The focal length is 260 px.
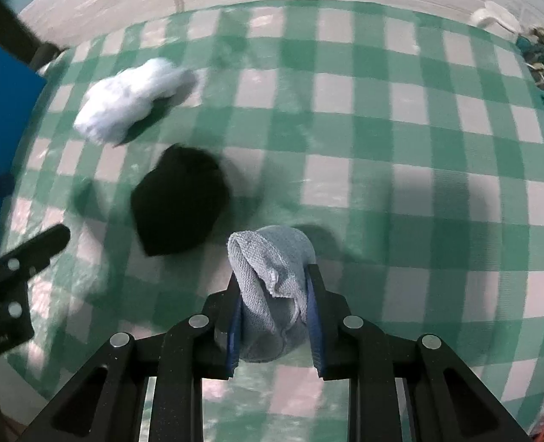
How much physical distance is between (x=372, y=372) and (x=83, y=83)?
0.337 metres

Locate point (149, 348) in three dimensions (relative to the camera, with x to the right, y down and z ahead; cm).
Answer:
(-3.9, 4.1, 7.1)

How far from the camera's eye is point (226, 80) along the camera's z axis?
18.6cm

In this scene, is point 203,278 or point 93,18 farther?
point 93,18

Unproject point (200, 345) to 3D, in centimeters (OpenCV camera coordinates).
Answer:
(-2.2, 3.9, 7.3)

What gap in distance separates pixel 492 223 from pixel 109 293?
0.288 m

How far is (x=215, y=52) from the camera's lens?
187 millimetres

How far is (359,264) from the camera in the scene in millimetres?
155

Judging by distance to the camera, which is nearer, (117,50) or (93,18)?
(117,50)

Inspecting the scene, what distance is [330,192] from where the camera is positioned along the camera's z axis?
0.547 ft

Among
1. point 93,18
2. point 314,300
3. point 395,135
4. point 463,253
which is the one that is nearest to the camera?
point 314,300

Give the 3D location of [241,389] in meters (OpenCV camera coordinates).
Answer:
(-0.020, 0.107, 0.141)

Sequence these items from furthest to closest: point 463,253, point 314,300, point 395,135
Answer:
point 395,135 → point 463,253 → point 314,300

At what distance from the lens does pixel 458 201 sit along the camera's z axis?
14.8 centimetres

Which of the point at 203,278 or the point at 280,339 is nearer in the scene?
the point at 280,339

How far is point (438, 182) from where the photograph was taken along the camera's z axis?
0.153 meters

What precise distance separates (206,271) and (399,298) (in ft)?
0.411

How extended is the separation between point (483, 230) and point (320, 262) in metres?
0.120

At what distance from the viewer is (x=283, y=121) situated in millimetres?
178

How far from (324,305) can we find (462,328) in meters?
0.127

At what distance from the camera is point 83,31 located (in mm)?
607

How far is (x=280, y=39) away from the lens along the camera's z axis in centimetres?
18.0

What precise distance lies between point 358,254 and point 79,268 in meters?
0.218
